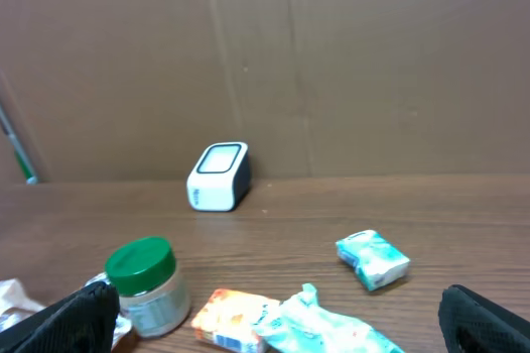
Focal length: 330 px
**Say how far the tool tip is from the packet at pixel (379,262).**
27.6 cm

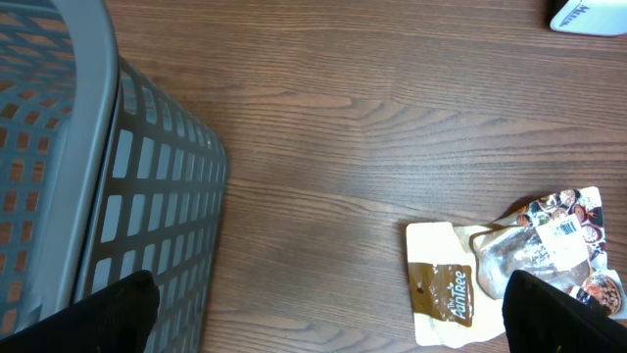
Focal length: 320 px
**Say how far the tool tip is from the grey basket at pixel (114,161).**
13.0 cm

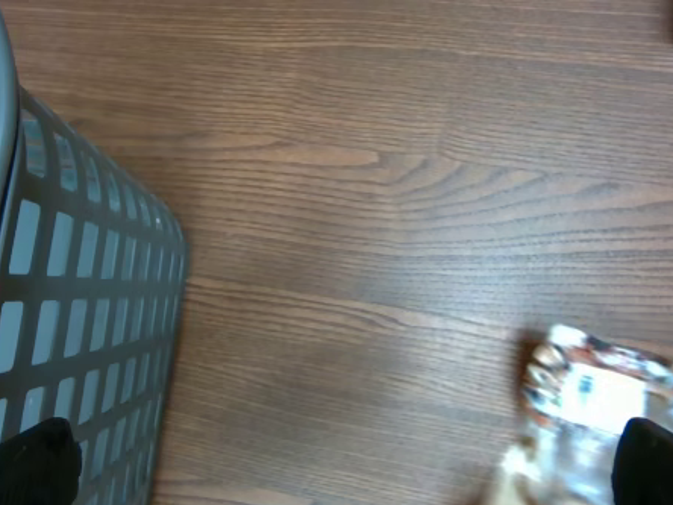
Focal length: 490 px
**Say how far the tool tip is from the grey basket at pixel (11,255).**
13.2 cm

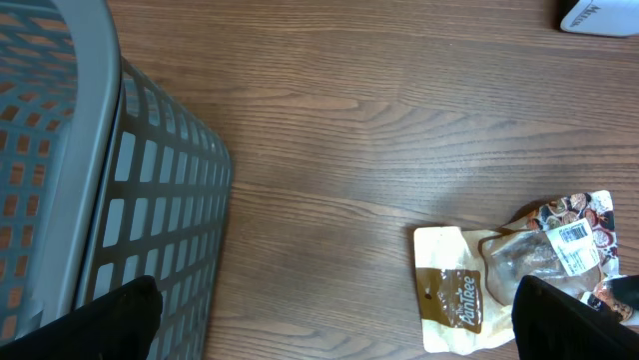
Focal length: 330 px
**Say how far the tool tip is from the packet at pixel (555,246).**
34.4 cm

